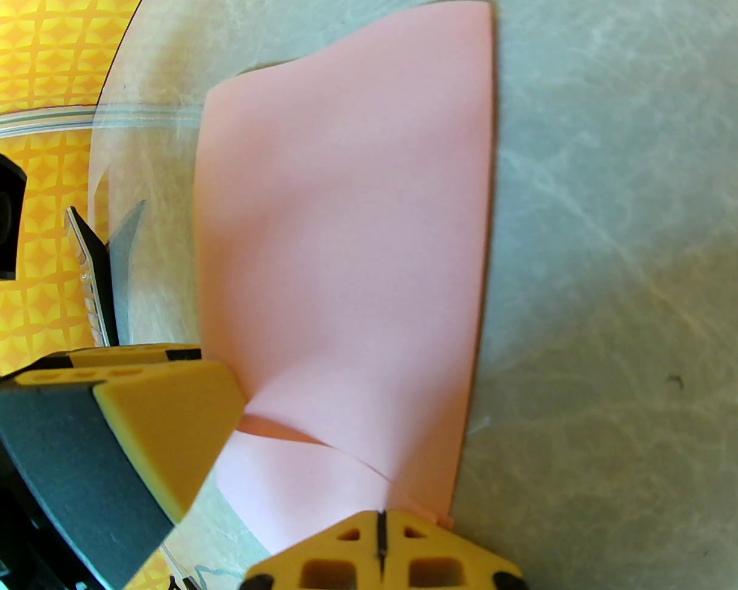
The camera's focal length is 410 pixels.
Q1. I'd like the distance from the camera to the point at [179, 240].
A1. Roughly 166 mm.

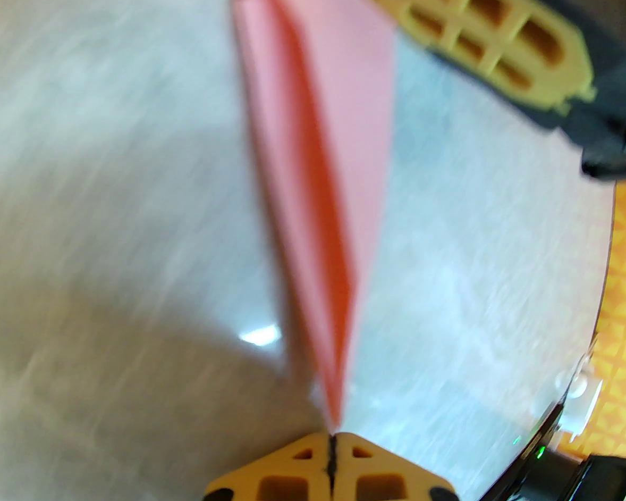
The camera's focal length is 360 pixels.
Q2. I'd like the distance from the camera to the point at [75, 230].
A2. Roughly 48 mm.

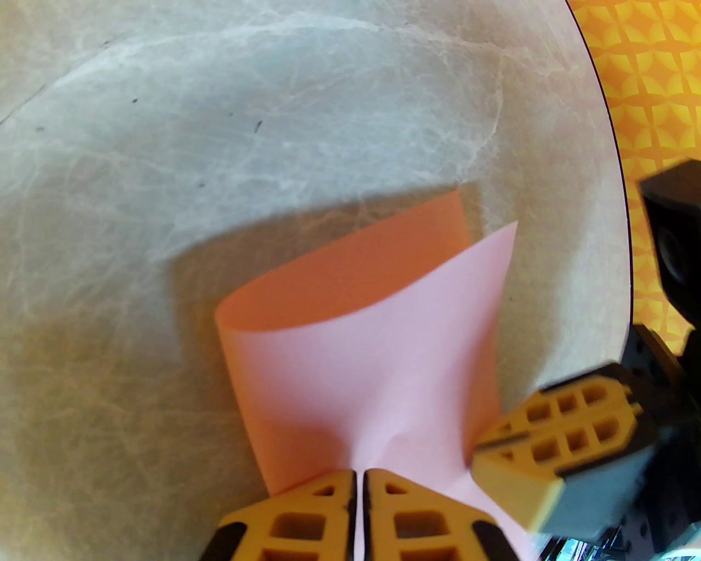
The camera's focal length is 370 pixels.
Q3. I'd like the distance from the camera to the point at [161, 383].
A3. Roughly 63 mm.

